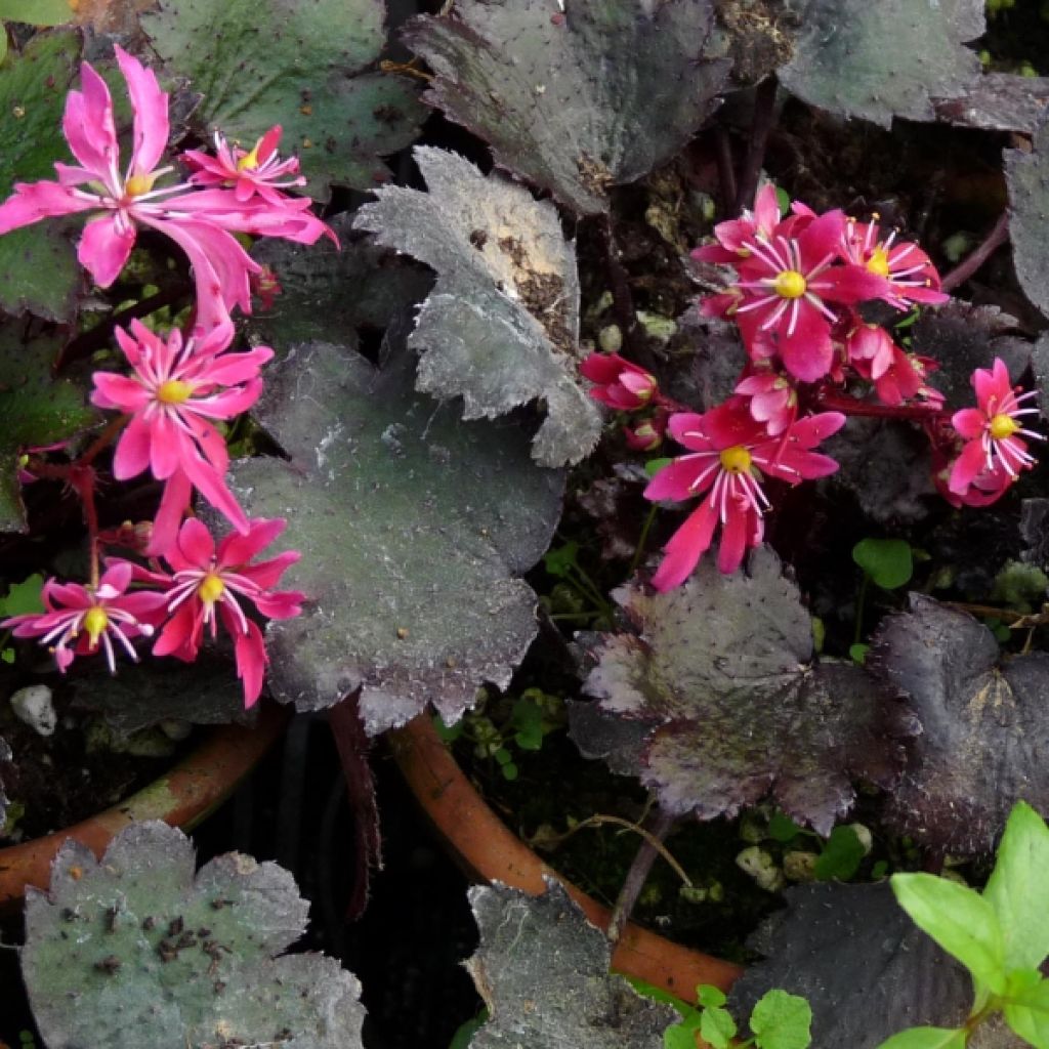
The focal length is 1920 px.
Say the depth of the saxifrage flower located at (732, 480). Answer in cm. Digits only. 27
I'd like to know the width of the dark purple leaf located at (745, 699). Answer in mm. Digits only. 47
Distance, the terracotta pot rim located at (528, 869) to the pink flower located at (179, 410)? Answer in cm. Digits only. 10
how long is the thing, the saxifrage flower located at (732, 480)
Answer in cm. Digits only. 3
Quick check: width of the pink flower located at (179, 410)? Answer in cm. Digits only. 3
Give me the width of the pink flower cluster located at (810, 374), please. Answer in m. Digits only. 0.05
